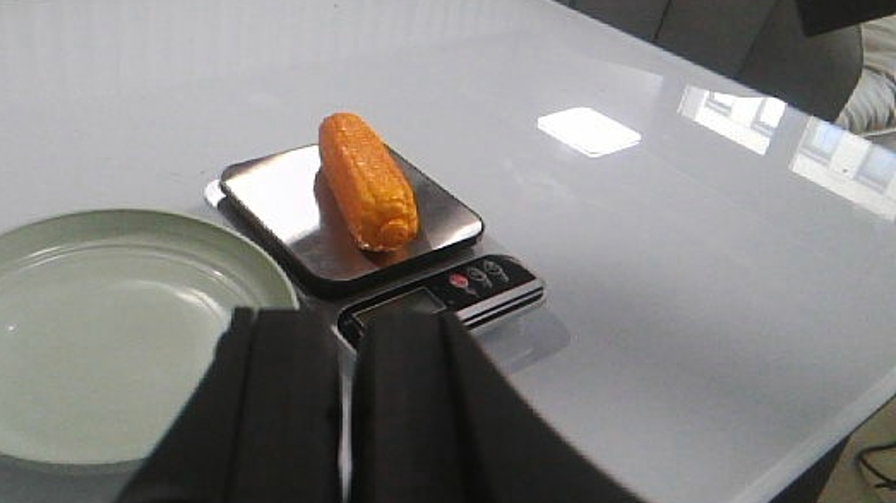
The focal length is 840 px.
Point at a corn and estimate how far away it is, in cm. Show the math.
Location: (369, 185)
Edges: (335, 195), (399, 166)
Apparent size = sqrt((399 - 335)^2 + (195 - 166)^2) = 70 px
Physical size ≈ 4.3 cm
Depth = focal length * physical size / apparent size = 840 * 4.3 / 70 = 51.6 cm
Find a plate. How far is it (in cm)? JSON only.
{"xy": [60, 344], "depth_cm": 45.0}
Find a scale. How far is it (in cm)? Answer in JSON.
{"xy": [276, 199], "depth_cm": 53.9}
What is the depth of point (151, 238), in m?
0.53
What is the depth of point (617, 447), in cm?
44.8
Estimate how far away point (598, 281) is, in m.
0.57
